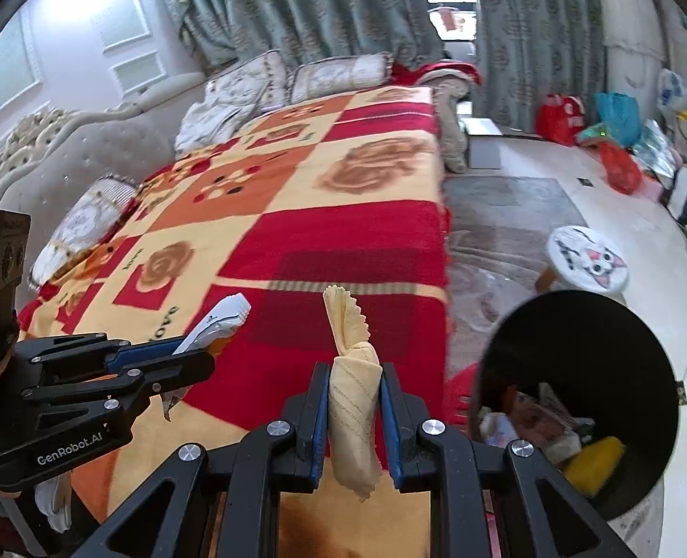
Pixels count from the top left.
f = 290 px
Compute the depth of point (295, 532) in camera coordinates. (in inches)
approximately 4.9 inches
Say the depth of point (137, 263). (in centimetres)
approximately 43.1 centimetres
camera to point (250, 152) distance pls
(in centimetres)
approximately 65.8 centimetres
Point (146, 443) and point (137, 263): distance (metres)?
approximately 0.358 metres
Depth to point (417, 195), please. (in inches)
approximately 13.2 inches
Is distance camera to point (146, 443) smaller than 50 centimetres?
yes
